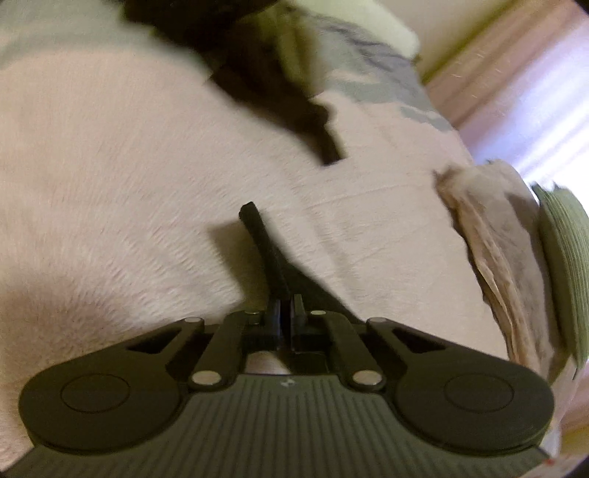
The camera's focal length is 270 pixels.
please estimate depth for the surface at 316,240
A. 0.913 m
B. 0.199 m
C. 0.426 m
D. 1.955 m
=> B
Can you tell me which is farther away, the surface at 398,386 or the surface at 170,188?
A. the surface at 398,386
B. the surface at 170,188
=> B
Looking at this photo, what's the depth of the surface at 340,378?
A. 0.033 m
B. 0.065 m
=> B
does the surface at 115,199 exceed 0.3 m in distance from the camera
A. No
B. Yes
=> A
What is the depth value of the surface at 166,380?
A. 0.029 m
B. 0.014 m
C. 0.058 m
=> C
